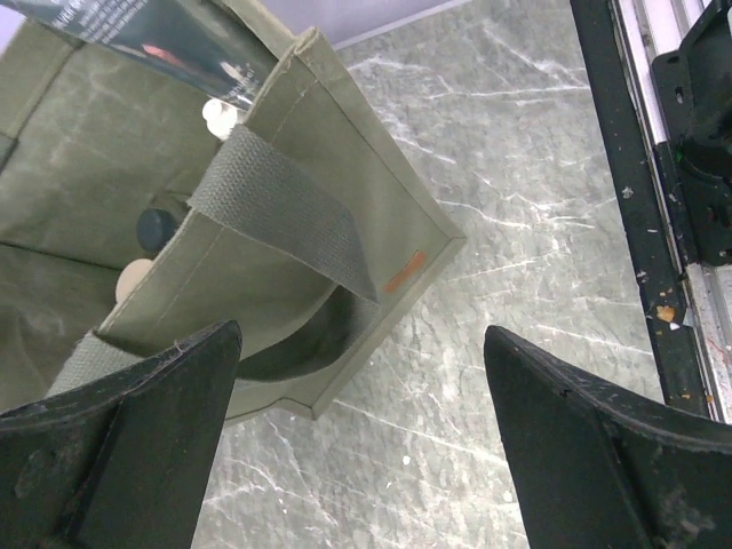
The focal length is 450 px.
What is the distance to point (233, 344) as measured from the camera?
14.7cm

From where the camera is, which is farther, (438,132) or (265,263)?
(438,132)

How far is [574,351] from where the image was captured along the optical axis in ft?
1.276

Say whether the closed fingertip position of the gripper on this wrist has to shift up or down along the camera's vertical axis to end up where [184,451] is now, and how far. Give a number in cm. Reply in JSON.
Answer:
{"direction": "down", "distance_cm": 2.3}

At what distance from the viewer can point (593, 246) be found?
40.0 cm

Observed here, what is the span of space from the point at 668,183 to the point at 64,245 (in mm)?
517

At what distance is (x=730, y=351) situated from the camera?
0.346 meters

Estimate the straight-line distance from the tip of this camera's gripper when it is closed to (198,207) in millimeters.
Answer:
88

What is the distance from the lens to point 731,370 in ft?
1.126

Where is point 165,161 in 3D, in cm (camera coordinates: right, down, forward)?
(-17.3, -10.0, 38.6)

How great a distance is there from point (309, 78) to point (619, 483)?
18.2 centimetres

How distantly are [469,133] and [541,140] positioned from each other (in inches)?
2.86

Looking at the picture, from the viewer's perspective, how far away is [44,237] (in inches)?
13.69

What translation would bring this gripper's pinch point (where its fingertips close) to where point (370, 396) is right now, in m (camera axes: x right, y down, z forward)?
(0.004, 0.101, 0.303)

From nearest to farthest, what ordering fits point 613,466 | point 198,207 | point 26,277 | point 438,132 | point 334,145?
point 613,466
point 198,207
point 334,145
point 26,277
point 438,132

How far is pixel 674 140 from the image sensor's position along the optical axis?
38.7 cm

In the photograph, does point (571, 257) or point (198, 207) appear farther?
point (571, 257)

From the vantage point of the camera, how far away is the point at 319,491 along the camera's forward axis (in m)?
0.452

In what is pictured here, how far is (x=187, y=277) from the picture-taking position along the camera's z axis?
20.4 cm

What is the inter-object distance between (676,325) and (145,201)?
47.4cm

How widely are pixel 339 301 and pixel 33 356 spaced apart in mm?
186

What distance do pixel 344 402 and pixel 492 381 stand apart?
341mm

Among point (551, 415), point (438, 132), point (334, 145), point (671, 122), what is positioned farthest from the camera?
point (438, 132)

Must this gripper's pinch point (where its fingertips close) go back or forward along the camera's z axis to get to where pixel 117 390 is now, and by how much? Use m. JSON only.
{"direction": "back", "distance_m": 0.061}

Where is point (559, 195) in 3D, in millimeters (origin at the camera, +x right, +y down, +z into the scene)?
(184, -78, 420)

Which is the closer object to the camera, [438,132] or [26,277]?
[26,277]

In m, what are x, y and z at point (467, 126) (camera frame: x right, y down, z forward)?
(0.108, -0.159, 0.470)
